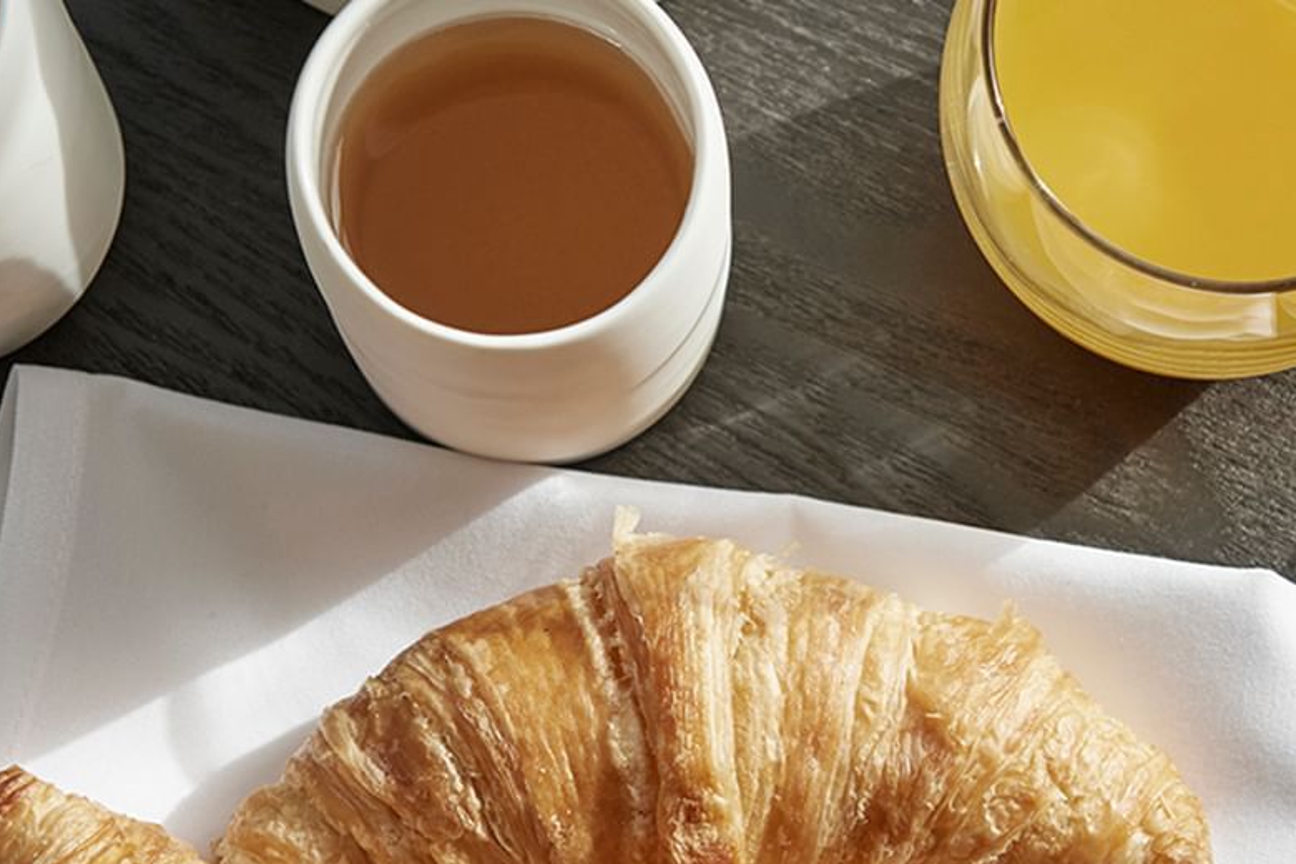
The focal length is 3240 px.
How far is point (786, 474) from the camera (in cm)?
50.7
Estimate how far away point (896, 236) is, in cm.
51.6
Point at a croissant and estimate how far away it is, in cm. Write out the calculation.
Pixel: (706, 761)
Edges: (246, 800), (1155, 751)
Size in pixels = sqrt((1155 - 246)^2 + (800 - 751)^2) = 910 px
Real size ≈ 13.2 cm
Distance = focal length * real size / size in pixels = 3240 * 13.2 / 910 = 47.0 cm
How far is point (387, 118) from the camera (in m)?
0.48
